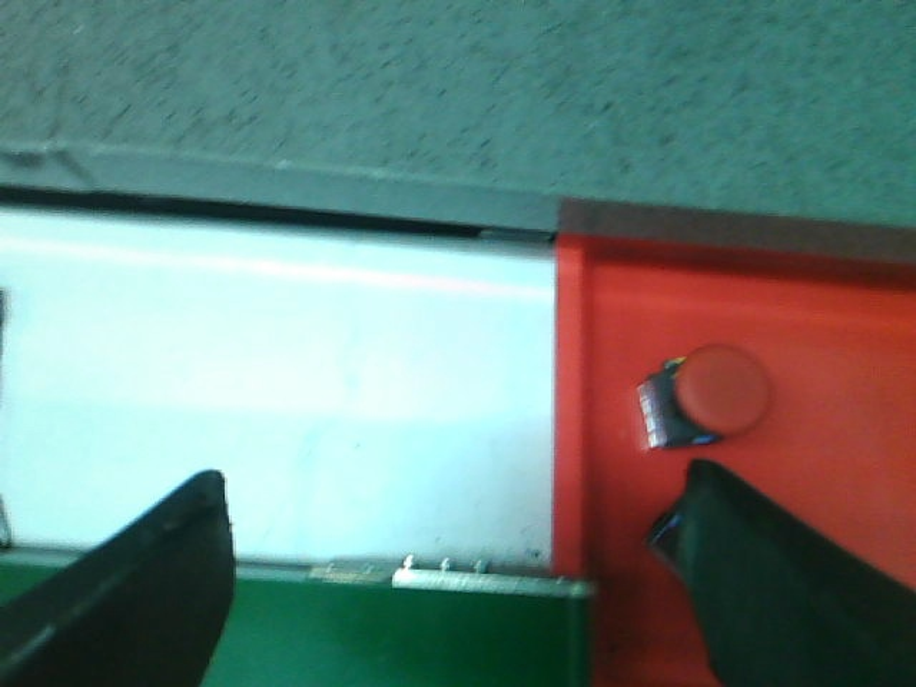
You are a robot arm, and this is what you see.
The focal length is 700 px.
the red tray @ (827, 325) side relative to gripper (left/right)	right
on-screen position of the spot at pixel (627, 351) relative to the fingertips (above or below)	above
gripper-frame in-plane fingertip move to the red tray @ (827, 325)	19 centimeters right, then 6 centimeters down
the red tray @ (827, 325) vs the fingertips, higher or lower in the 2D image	higher
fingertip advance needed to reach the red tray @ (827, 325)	26 centimeters
